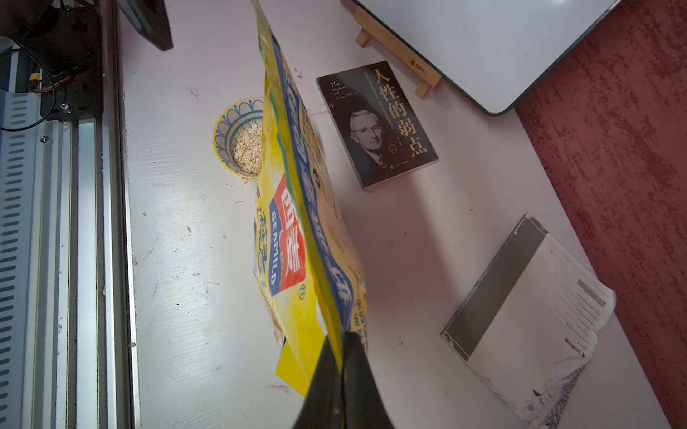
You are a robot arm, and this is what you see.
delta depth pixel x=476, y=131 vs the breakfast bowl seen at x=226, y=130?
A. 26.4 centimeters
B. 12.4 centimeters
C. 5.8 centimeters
B

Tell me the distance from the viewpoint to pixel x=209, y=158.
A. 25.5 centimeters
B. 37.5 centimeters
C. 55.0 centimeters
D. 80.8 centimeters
B

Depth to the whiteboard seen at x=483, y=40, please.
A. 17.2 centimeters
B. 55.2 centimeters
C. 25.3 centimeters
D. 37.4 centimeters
D

